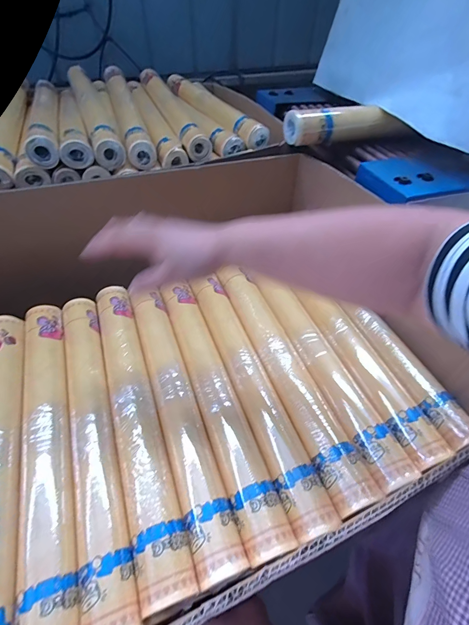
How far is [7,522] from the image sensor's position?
0.374 meters

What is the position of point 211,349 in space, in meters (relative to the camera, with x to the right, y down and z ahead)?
(-0.040, 0.064, 0.556)

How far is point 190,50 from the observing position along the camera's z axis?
5.394 feet

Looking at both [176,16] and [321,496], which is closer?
[321,496]

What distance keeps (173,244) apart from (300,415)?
0.307 meters

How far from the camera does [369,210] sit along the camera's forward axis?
30.4cm

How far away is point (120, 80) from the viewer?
0.938m

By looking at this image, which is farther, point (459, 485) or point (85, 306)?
point (85, 306)

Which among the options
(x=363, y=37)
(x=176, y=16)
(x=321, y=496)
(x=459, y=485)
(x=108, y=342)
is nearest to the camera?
(x=459, y=485)

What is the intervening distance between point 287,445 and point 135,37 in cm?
185.5

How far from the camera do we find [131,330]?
0.564m

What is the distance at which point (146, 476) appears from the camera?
0.396m

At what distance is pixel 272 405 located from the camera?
1.574 ft

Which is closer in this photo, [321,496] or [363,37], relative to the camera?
[321,496]

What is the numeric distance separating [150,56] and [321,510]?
1.940 m

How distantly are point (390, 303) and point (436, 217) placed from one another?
3.73 inches

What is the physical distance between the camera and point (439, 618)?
0.692 ft

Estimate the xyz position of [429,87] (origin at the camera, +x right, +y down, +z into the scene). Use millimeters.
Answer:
(360, -416, 586)

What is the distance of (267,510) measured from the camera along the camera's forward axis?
1.252 feet

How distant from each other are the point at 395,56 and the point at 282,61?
1.446m

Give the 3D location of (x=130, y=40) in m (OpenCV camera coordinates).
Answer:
(-0.474, -1.237, 1.441)

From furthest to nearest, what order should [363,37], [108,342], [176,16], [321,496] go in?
[176,16] > [363,37] > [108,342] > [321,496]

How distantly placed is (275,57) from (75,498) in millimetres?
2202
